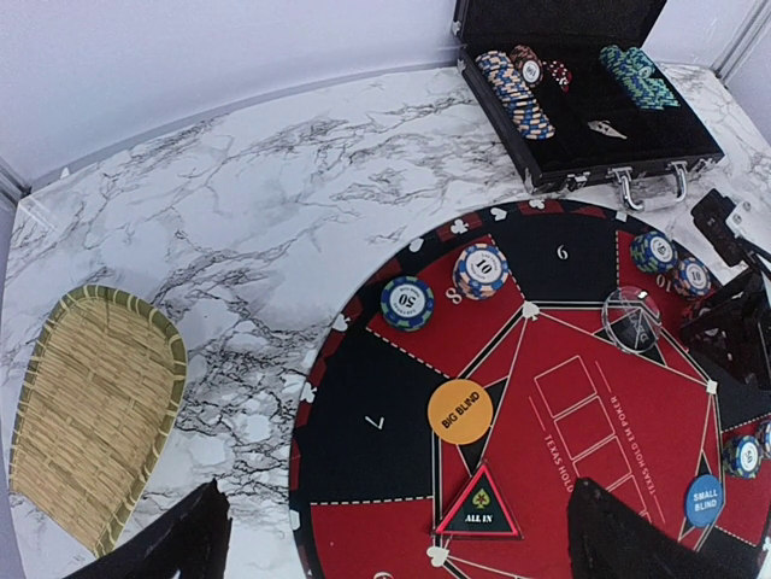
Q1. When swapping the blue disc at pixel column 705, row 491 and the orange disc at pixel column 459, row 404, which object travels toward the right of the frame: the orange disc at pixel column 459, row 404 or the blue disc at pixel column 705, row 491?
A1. the orange disc

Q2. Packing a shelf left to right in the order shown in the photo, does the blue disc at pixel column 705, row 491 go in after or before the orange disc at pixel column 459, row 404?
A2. after

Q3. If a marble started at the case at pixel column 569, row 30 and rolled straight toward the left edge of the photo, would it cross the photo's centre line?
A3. yes

